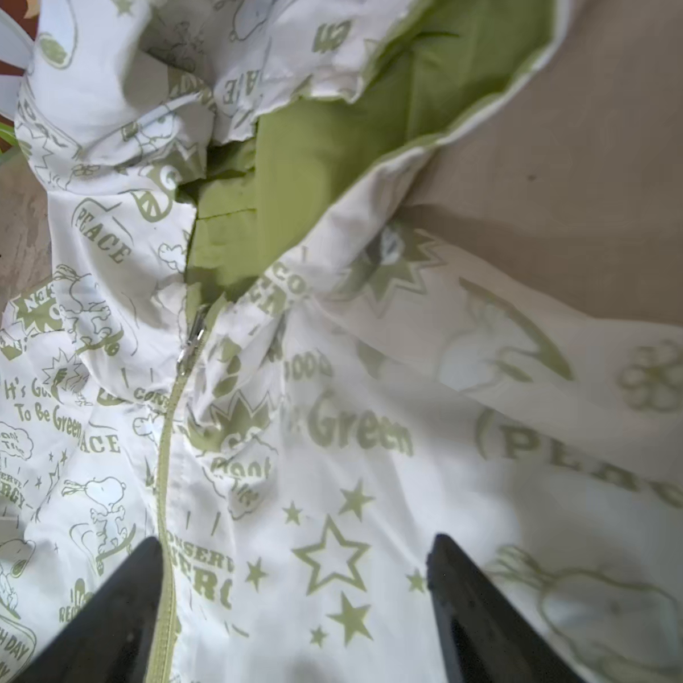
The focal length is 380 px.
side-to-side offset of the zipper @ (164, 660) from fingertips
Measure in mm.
Left: 62 mm
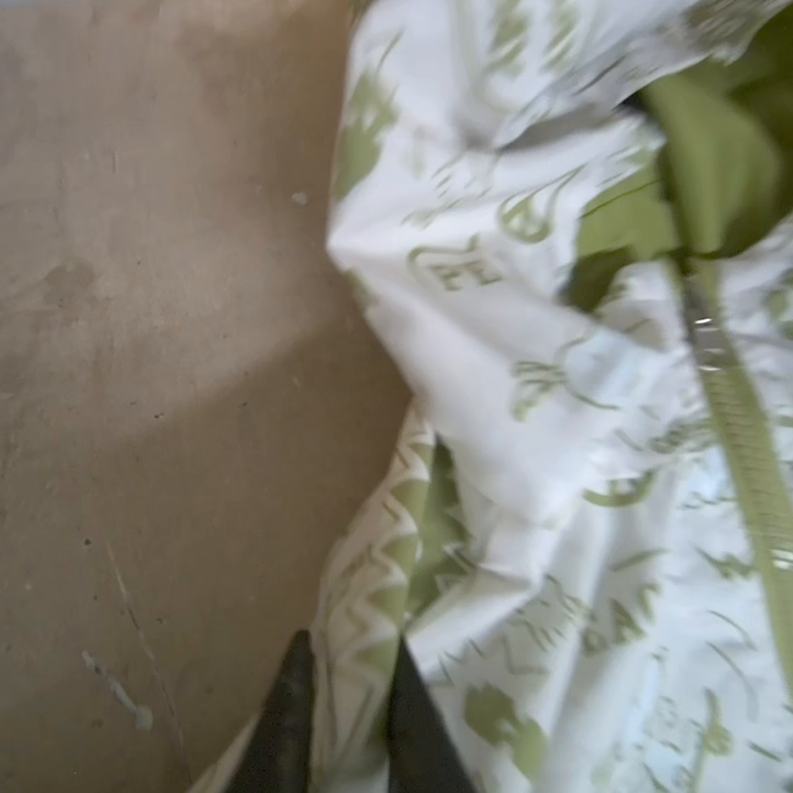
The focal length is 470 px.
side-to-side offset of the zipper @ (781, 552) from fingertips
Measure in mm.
Right: 139 mm
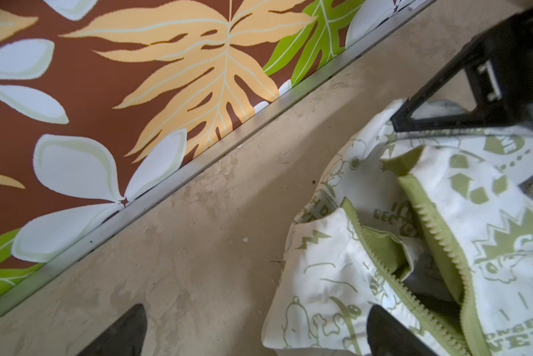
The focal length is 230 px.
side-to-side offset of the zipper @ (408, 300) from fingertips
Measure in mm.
Right: 93 mm
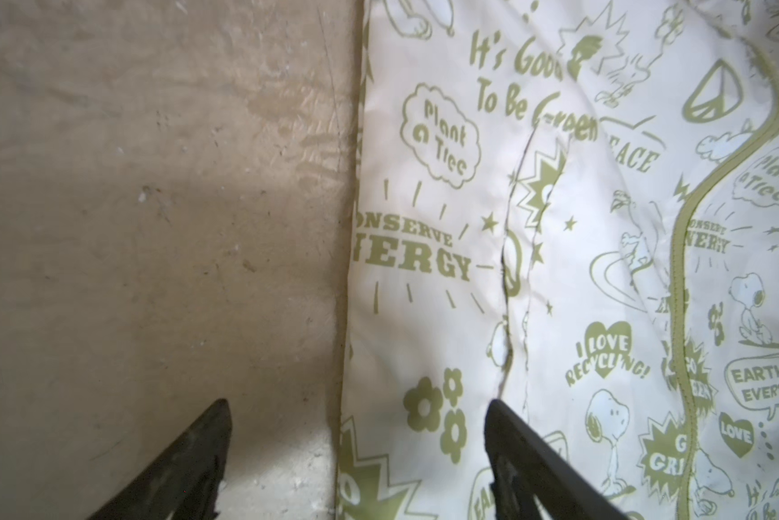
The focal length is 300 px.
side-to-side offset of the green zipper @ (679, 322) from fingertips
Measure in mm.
Right: 204 mm
